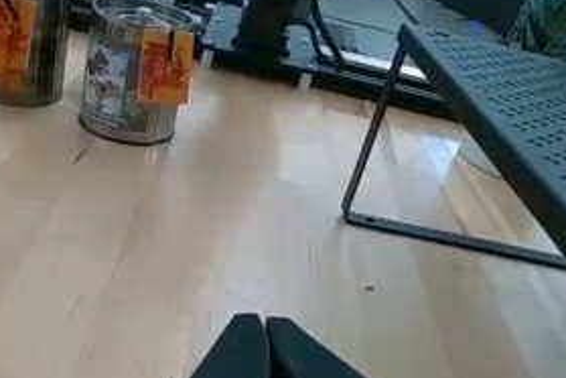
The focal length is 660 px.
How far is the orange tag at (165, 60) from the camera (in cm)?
45.5
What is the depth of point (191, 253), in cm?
38.8
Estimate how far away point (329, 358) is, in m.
0.089
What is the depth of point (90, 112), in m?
0.494
